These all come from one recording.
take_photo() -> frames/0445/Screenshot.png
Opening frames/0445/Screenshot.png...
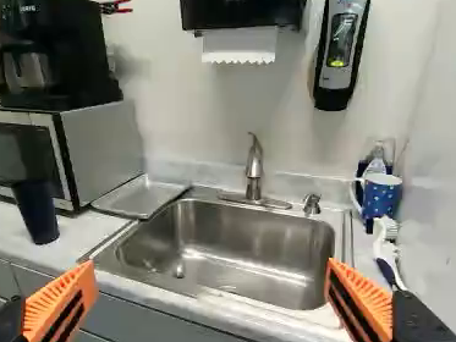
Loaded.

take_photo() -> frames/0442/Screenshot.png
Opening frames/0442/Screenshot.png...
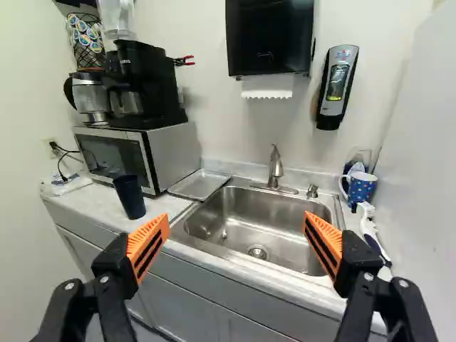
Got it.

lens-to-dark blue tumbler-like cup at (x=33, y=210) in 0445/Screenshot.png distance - 70.9 centimetres
